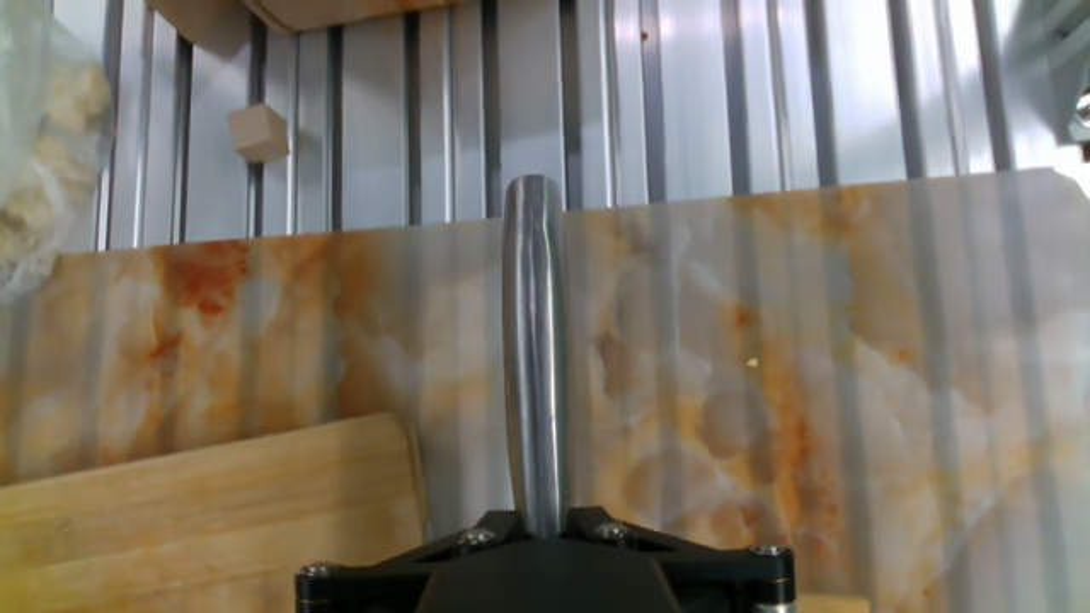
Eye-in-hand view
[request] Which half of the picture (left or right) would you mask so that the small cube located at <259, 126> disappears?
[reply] left
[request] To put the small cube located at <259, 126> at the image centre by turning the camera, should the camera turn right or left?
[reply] left
